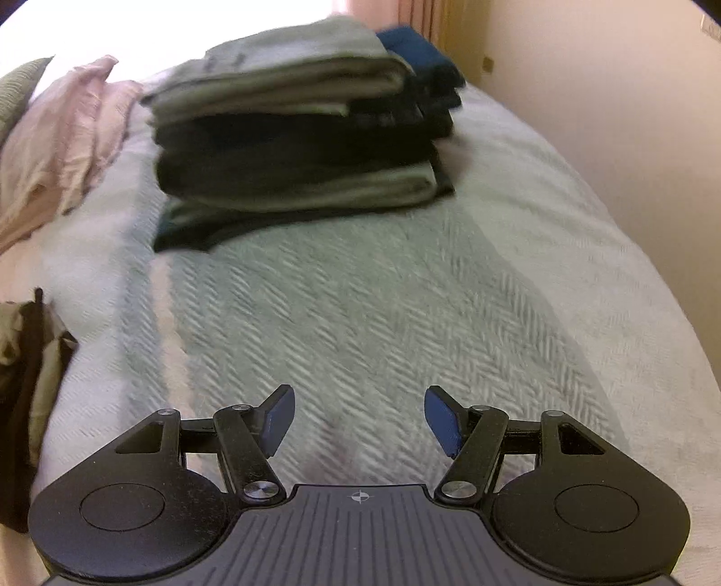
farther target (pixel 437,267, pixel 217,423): pixel 437,267
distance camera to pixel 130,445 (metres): 0.066
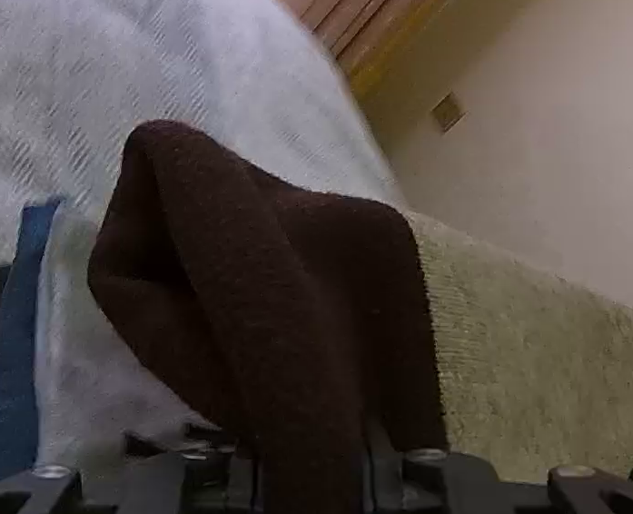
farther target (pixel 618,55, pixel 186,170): pixel 618,55
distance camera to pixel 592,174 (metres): 1.409
